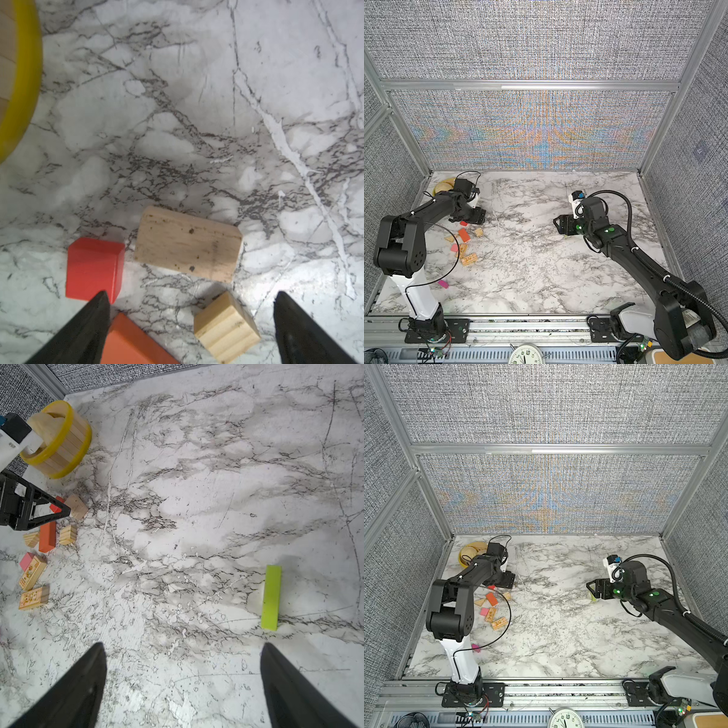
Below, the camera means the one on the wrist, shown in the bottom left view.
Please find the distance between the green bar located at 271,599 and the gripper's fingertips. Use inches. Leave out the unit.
5.5
